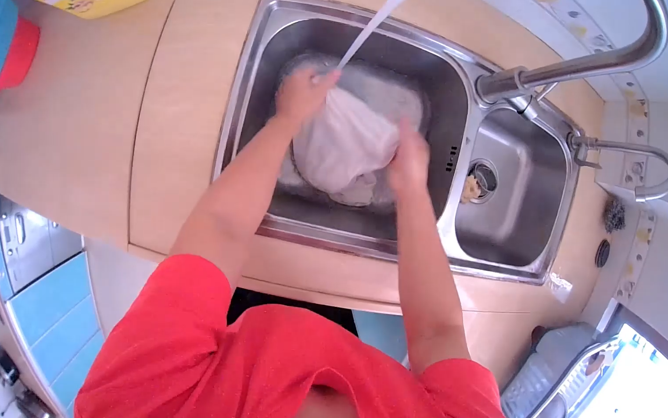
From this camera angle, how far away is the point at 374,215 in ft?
1.902

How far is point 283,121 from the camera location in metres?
0.374

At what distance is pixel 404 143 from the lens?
1.275 ft

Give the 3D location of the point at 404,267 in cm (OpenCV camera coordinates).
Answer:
(9.9, 8.1, 36.0)

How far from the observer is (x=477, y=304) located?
1.535 feet

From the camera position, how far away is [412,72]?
50.4 cm

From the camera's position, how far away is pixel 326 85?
0.418 metres

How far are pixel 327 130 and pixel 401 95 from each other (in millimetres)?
196

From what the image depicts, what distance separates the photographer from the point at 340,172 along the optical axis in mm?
478

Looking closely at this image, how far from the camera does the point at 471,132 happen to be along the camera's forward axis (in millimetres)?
400

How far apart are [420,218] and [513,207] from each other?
39.3 cm

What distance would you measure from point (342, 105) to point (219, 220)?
26.8cm

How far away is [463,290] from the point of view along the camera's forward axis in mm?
461

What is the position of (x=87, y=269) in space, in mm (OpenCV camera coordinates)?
(-1614, 388, 1165)

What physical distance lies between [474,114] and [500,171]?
258 mm

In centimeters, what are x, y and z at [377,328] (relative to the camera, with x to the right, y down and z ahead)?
(16.5, 44.4, 93.1)
